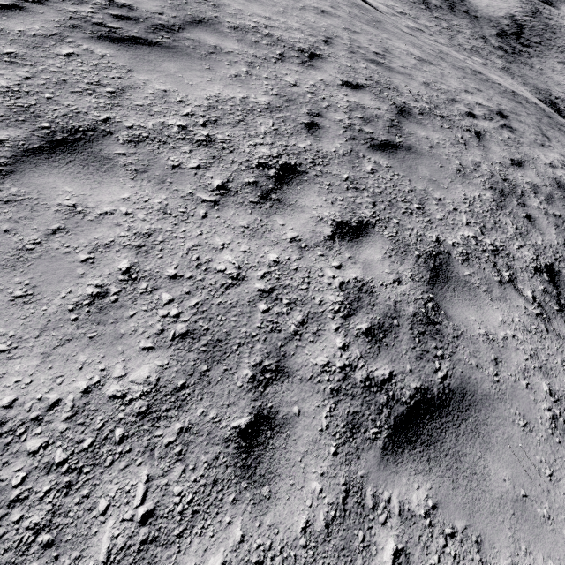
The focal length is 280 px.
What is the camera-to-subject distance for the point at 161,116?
332 centimetres

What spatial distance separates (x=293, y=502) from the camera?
171 cm

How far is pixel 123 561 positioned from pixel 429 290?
126 inches

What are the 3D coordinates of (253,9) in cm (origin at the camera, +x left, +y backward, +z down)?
(64, -627, -607)

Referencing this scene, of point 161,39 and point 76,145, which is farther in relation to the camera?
point 161,39

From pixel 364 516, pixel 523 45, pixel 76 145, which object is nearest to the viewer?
pixel 364 516

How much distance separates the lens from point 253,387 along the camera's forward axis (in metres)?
1.98

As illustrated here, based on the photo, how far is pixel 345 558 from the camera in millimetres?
1646

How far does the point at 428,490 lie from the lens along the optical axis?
6.52 feet

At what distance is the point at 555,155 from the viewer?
795 centimetres

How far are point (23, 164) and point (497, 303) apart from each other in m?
5.01

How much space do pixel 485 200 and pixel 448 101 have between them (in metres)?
4.27

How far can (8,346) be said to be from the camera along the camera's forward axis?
1.69 metres

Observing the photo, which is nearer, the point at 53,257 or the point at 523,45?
the point at 53,257

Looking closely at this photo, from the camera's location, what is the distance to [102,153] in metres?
2.75

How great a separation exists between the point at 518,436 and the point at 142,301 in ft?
10.9

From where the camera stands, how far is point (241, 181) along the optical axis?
122 inches

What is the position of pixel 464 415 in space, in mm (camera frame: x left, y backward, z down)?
(-1546, -2396, 1127)

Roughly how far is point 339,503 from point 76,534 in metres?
1.43

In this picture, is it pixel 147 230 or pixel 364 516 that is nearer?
pixel 364 516

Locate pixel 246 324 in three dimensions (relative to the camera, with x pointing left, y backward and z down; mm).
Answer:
(280, -2215, 329)

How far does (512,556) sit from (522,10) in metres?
107

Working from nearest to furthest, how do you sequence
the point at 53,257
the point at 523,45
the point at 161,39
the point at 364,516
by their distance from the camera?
1. the point at 364,516
2. the point at 53,257
3. the point at 161,39
4. the point at 523,45
